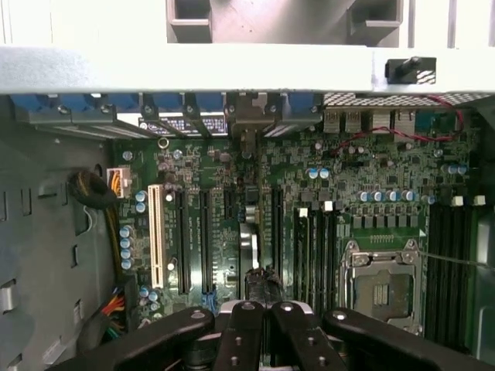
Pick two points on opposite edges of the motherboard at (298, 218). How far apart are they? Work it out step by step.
Physical size ≈ 27.7 cm
Edge pixels: (119, 212), (431, 224)
Apparent size = √((431 - 119)² + (224 - 212)²) = 312 px
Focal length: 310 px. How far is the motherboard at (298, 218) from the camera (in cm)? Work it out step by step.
Distance = focal length · physical size / apparent size = 310 · 27.7 / 312 = 27.5 cm
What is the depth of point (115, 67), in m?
0.11
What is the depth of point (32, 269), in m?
0.16
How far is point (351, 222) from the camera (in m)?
0.27
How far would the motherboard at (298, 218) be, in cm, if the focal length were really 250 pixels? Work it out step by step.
Distance = focal length · physical size / apparent size = 250 · 27.7 / 312 = 22.2 cm
